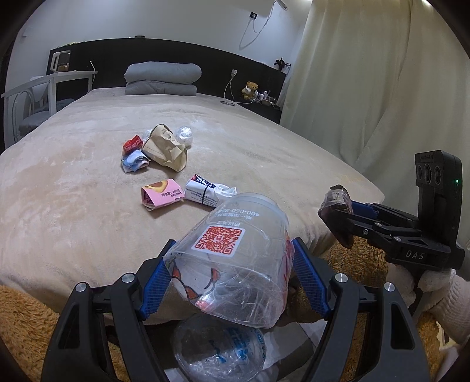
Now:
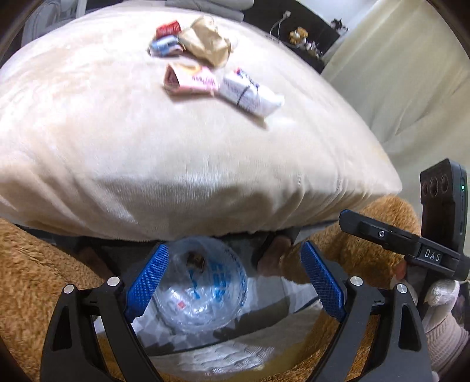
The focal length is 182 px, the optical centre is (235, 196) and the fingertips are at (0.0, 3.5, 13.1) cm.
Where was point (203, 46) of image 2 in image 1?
[163, 156]
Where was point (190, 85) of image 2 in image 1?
[162, 203]
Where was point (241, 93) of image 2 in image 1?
[202, 195]
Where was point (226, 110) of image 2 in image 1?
[195, 213]
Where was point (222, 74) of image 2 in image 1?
[184, 177]
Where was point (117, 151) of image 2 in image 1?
[126, 266]
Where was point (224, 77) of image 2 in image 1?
[186, 185]
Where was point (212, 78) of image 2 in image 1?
[177, 188]
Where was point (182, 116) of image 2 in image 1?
[163, 229]
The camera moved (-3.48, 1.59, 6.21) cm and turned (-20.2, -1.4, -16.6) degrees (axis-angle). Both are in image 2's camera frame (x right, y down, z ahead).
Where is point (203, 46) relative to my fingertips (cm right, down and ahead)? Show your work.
Same point in image 1: (163, 156)
Lens distortion: too large to triangulate
Depth by eye: about 19.7 cm
Right of the camera: about -4.8 cm
Down from the camera: about -22.0 cm
From the fingertips = (right, down, depth) - fingertips = (-4.8, -22.0, 19.7) - (0.0, 3.5, 13.1) = (-4.8, -25.5, 6.6) cm
Between the fingers? no
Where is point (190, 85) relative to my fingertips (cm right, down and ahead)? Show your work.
Same point in image 1: (162, 203)
Lens distortion: too large to triangulate
Depth by eye: about 16.3 cm
Right of the camera: about -4.8 cm
Down from the camera: about -11.8 cm
From the fingertips = (right, down, depth) - fingertips = (-4.8, -11.8, 16.3) - (0.0, 3.5, 13.1) = (-4.8, -15.3, 3.2) cm
Between the fingers? no
